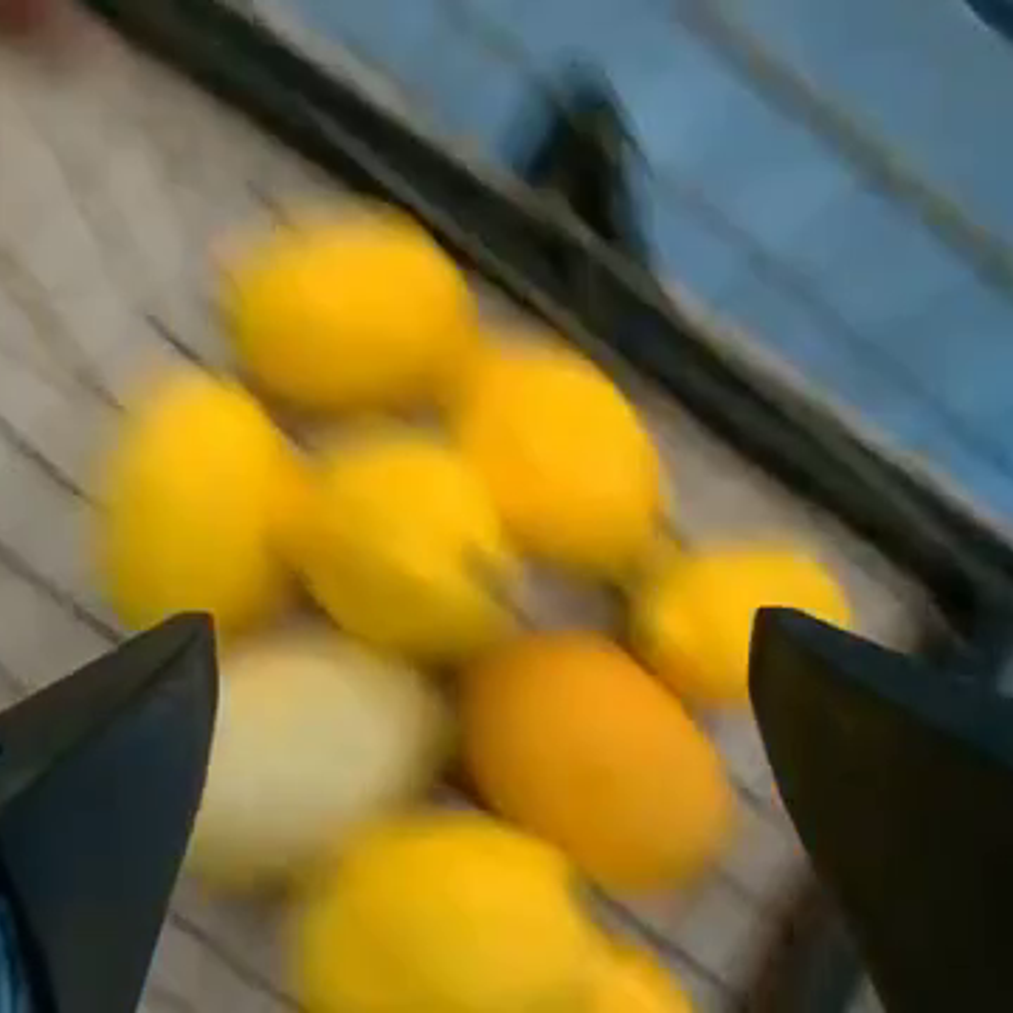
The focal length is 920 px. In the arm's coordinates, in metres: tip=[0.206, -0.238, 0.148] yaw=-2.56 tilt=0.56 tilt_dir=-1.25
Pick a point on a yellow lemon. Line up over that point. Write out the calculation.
Yellow lemon: at (347, 294)
Spot straight below the gripper: (362, 665)
Offset right in the image ≈ -0.005 m
Offset up in the image ≈ 0.091 m
Image right, in the arm's axes = (cos(yaw), sin(yaw)) = (cos(-2.56), sin(-2.56)) = (-0.836, -0.549)
Image up, in the arm's axes = (-sin(yaw), cos(yaw)) = (0.549, -0.836)
Move = offset right * image right + offset up * image up = -0.005 * (-0.836, -0.549) + 0.091 * (0.549, -0.836) = (0.054, -0.073) m
New position = tip + move = (0.206, -0.238) + (0.054, -0.073) = (0.260, -0.311) m
Distance to move = sqrt(0.054^2 + (-0.073)^2) = 0.091 m
Lined up already (within 0.02 m)? 0.091 >= 0.02, so no
